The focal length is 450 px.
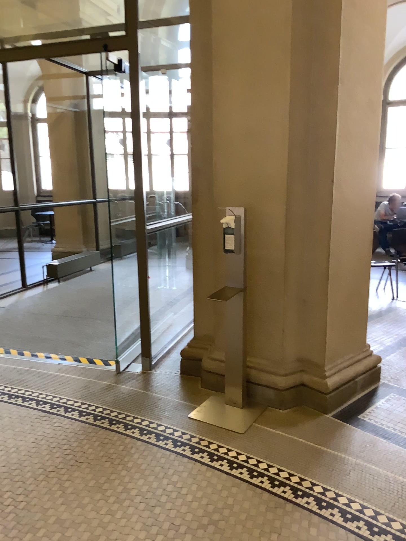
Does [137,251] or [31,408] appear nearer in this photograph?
[31,408]

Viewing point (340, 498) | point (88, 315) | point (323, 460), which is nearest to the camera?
point (340, 498)

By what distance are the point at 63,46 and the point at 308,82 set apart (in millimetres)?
1826

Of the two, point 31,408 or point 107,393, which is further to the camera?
point 107,393

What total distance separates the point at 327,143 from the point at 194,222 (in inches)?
47.2

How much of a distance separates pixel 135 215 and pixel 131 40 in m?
1.22

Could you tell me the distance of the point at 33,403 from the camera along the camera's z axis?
10.2 feet

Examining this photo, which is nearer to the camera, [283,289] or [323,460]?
[323,460]

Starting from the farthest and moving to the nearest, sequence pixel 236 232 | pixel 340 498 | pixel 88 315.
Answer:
pixel 88 315 > pixel 236 232 > pixel 340 498

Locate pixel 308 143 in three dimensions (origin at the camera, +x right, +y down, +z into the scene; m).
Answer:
(0.66, -0.79, 2.84)

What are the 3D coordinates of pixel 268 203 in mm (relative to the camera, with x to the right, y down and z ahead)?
(415, -424, 2885)

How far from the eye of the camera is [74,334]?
4414mm

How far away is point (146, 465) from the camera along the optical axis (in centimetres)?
243

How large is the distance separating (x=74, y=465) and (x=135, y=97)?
243cm

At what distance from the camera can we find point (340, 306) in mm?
3066

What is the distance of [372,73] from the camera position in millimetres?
2932

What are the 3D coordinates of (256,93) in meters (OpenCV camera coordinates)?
(0.32, -1.09, 2.80)

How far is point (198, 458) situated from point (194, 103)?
2375 millimetres

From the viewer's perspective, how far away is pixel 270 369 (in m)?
3.06

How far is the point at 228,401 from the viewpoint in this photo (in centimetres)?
305

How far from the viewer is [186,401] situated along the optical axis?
3.10m

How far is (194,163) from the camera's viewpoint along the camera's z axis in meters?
3.39

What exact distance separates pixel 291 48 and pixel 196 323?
206 centimetres
